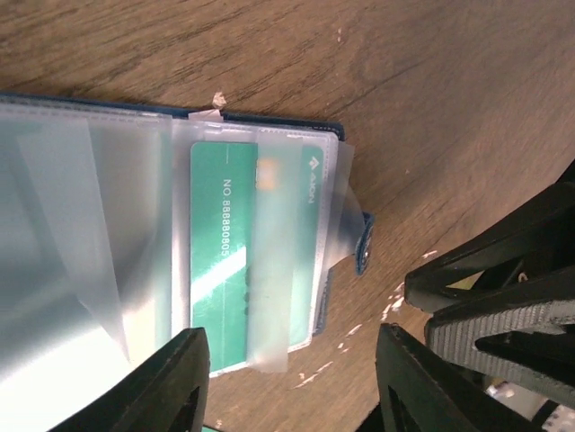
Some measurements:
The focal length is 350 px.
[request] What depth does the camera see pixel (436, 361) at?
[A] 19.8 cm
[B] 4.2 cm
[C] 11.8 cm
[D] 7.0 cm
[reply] D
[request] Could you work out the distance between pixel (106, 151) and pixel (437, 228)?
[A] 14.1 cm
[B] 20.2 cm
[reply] B
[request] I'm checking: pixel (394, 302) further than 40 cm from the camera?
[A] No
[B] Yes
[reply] A
